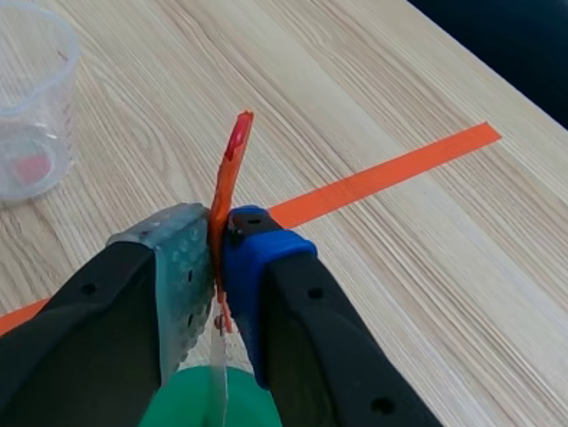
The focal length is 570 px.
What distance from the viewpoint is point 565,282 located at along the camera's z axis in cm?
36.4

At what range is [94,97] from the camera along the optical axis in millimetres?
398

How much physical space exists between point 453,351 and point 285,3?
1.146 ft

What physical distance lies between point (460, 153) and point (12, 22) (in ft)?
1.035

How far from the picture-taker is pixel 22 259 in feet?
1.005

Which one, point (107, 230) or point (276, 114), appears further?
point (276, 114)

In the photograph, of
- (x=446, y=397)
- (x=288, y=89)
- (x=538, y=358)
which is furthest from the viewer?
(x=288, y=89)

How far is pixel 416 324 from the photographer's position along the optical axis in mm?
325

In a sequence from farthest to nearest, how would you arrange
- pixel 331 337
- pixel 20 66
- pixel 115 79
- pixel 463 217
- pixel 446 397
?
pixel 115 79 > pixel 463 217 > pixel 20 66 > pixel 446 397 > pixel 331 337

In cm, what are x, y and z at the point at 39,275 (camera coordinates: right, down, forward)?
(-13.3, 3.4, 30.2)

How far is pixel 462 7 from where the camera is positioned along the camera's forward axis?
54.9 centimetres

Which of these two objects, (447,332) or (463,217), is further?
(463,217)

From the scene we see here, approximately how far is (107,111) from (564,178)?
1.116ft

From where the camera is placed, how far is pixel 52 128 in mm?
294

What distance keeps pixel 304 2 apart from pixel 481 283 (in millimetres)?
314

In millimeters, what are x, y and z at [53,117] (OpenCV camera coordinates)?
(-120, -50, 289)

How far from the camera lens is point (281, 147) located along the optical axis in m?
0.398

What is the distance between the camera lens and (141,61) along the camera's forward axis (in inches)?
16.96

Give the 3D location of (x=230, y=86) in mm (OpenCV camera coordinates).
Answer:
(-41, -96, 429)

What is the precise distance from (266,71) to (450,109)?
0.152 m

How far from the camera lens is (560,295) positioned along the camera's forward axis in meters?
0.356

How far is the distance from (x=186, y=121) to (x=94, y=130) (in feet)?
0.207

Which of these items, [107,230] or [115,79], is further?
[115,79]
